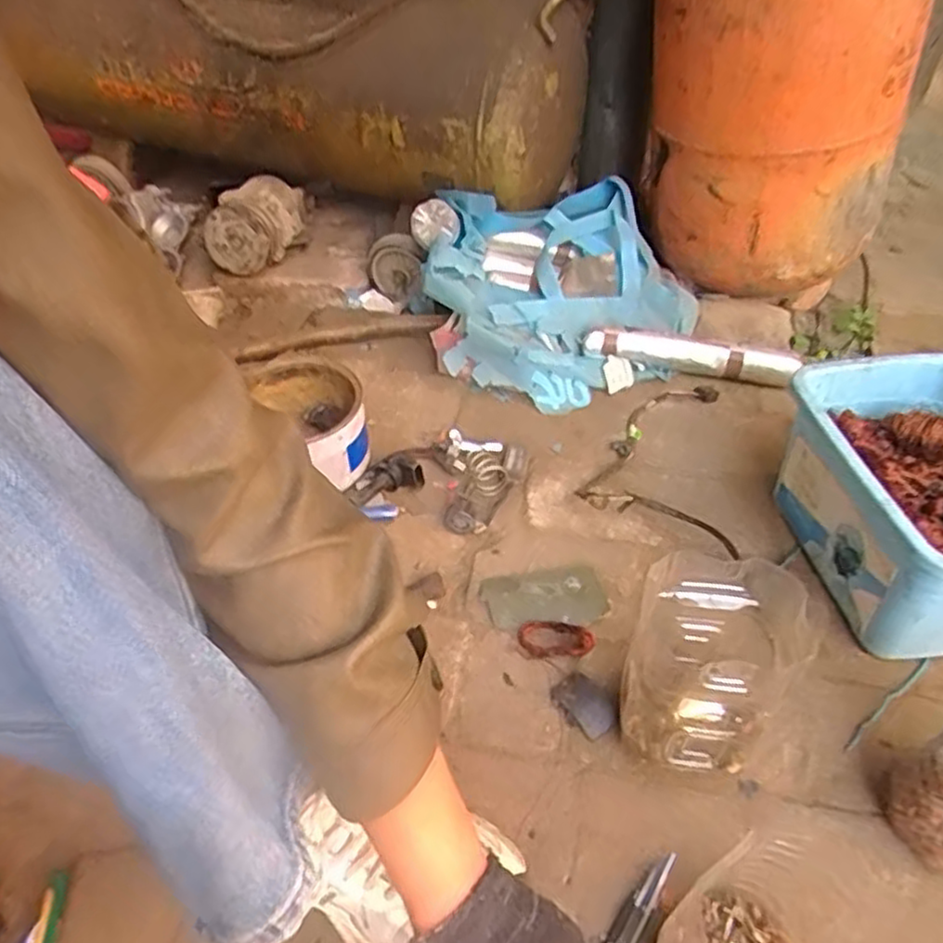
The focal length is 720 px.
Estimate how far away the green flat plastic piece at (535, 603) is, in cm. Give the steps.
Edges: (481, 603), (607, 595)
Real span ≈ 12.2 cm
Apparent span = √((607 − 481)² + (603 − 595)²) = 126 px
Distance from the camera = focal length × real span / apparent span = 720 × 12.2 / 126 = 69.7 cm
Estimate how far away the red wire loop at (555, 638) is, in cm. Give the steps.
Edges: (516, 640), (595, 640)
Real span ≈ 7.3 cm
Apparent span = 595 − 516 = 79 px
Distance from the camera = focal length × real span / apparent span = 720 × 7.3 / 79 = 66.5 cm
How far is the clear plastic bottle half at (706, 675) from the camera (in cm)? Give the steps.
Edges: (697, 551), (697, 773)
Real span ≈ 16.9 cm
Apparent span = 773 − 551 = 222 px
Distance from the camera = focal length × real span / apparent span = 720 × 16.9 / 222 = 54.8 cm
